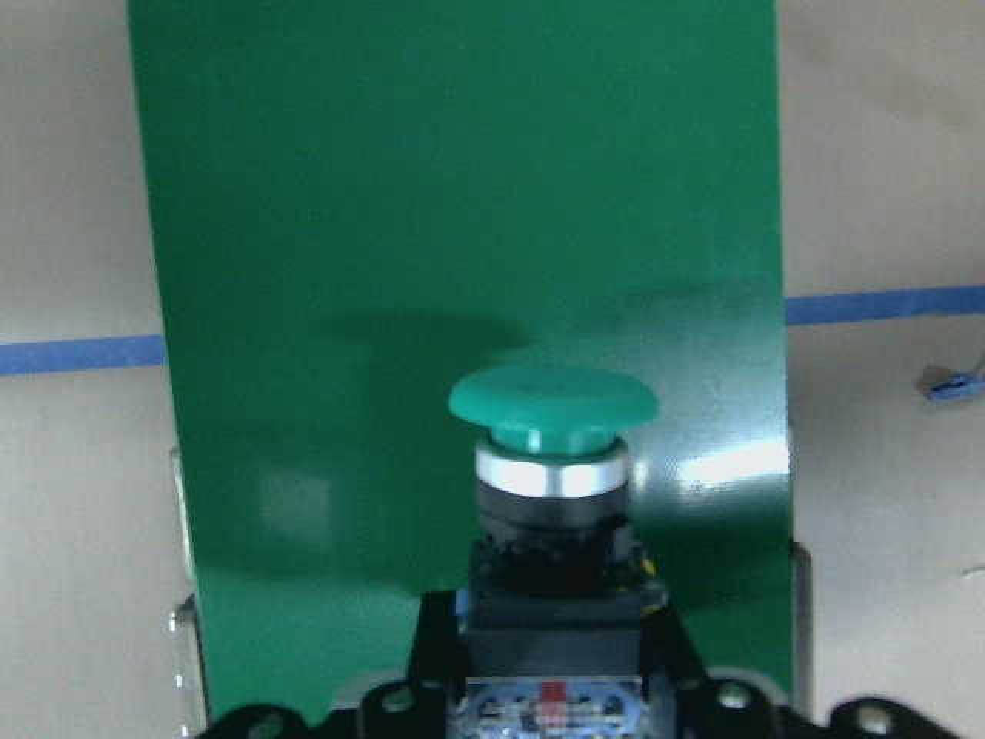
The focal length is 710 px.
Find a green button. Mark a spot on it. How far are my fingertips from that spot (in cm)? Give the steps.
Where the fingertips would meet: at (551, 628), depth ≈ 16.0 cm
Green button: at (539, 408), depth ≈ 13.2 cm
Forward = object depth − fingertip depth = 13.2 − 16.0 = -2.8 cm
Right of the fingertips ≈ -0.4 cm
Down from the fingertips ≈ -5.1 cm
Straight-line distance = √(forward² + right² + down²) = √((-2.8)² + (-0.4)² + (-5.1)²) = 5.8 cm
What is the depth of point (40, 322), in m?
0.23
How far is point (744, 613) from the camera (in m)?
0.18
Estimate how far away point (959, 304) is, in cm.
25.6
